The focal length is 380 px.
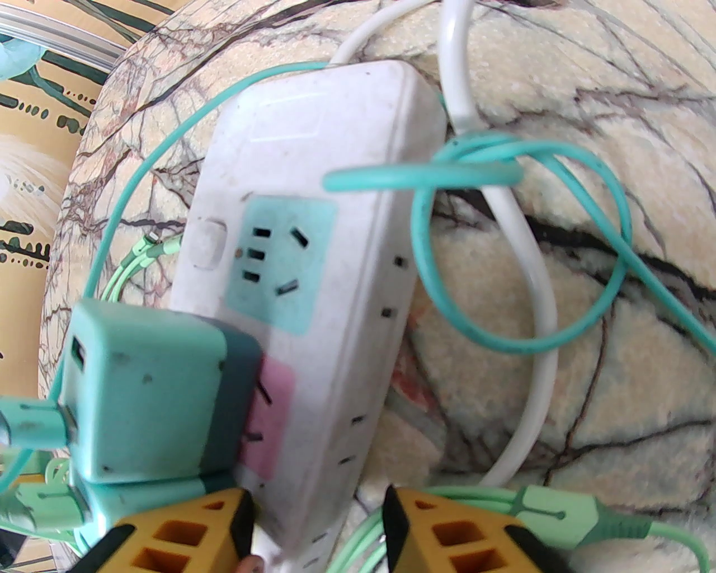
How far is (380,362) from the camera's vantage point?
9.3 cm

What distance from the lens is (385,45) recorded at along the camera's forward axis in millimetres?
123

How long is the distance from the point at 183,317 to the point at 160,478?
0.041 m

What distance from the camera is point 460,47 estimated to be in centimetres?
8.1

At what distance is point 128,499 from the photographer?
68 millimetres

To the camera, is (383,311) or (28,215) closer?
(383,311)

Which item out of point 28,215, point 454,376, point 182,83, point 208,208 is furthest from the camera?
point 28,215

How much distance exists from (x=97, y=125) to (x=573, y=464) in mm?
487

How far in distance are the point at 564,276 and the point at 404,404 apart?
0.058 m

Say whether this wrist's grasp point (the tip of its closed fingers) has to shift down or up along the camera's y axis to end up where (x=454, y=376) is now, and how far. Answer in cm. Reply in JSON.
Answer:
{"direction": "up", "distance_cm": 2.5}

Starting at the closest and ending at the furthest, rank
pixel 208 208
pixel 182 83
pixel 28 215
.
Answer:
1. pixel 208 208
2. pixel 182 83
3. pixel 28 215

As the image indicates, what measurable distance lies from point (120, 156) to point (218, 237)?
228mm

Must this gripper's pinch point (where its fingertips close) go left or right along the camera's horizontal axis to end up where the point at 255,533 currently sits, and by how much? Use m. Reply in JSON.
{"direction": "left", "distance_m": 0.022}

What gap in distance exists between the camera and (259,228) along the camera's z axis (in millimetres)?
102

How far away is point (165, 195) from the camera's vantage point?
0.201 metres

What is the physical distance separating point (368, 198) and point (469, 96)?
0.146 ft

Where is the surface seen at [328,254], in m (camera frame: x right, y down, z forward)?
(0.001, -0.008, 0.088)

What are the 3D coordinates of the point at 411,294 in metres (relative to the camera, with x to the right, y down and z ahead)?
(0.023, 0.001, 0.098)

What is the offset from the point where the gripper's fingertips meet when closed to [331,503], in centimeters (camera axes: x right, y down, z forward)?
(0.0, 1.1, 0.4)

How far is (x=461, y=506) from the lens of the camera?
0.227 ft

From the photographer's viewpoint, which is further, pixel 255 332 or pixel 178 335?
pixel 255 332

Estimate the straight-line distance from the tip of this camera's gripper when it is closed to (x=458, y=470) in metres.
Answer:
0.036

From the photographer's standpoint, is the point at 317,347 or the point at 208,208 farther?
the point at 208,208

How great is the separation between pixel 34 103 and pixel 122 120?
0.884ft

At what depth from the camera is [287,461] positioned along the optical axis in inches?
3.46

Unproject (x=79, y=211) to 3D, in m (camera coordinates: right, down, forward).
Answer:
(-0.249, -0.081, 0.317)

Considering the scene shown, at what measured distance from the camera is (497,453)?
0.086 meters
